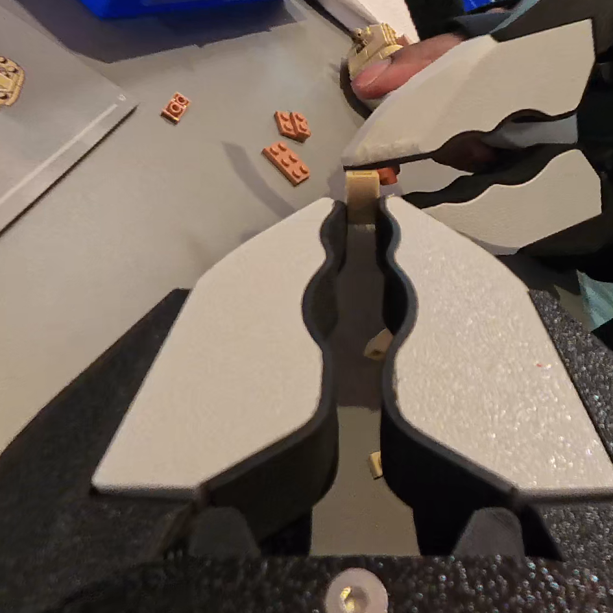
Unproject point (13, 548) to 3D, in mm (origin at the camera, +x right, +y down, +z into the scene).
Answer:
(-31, 25, 64)

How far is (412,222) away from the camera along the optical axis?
111mm

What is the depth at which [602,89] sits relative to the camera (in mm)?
163

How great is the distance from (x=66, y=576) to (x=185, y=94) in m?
0.23

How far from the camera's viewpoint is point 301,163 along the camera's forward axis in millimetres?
268

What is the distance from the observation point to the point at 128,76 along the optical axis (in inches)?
9.09

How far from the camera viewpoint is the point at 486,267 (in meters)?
0.10

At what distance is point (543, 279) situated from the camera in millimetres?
378

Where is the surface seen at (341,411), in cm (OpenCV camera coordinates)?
(1.5, 3.8, 20.6)

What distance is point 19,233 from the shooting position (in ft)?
0.55

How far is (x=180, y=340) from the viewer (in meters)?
0.09

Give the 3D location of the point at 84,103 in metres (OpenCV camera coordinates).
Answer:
(-0.084, -0.080, 0.204)

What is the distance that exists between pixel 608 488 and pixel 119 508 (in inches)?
2.29

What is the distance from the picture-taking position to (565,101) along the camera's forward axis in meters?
0.15
